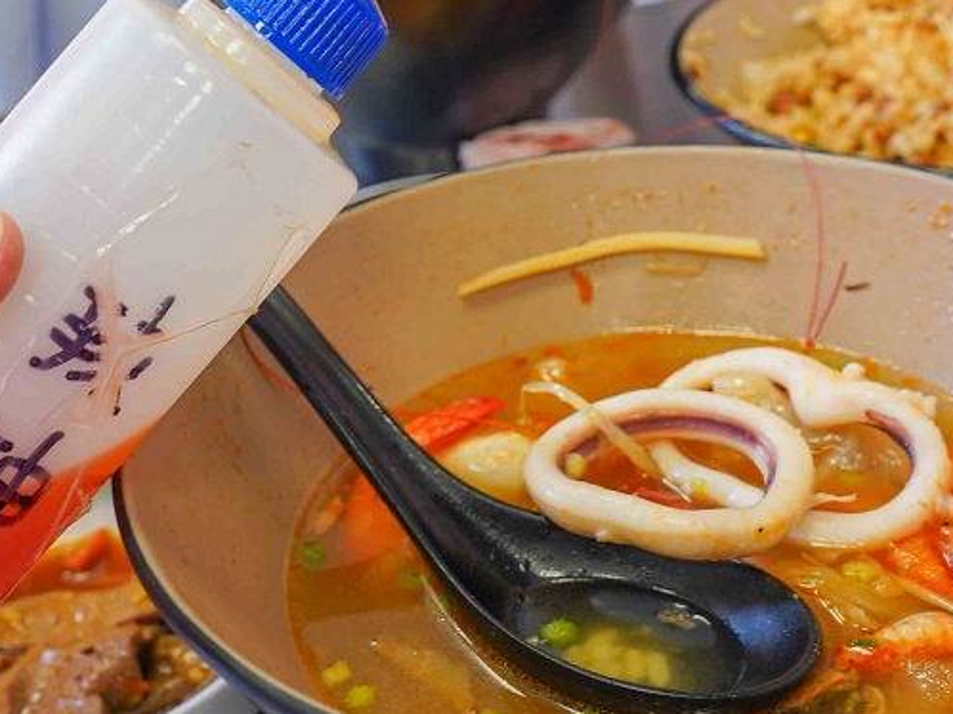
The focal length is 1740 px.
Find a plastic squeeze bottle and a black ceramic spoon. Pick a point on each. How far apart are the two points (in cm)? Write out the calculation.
Plastic squeeze bottle: pixel (21, 396), depth ≈ 30.0 cm
Black ceramic spoon: pixel (560, 566), depth ≈ 34.0 cm
Difference across the image ≈ 10.2 cm
Depth difference = 34.0 − 30.0 = 4.0 cm
Straight-line distance = √(difference across the image² + depth difference²) = √(10.2² + 4.0²) = 11.0 cm
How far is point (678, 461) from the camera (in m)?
0.366
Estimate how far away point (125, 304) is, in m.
0.297
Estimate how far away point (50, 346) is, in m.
0.297
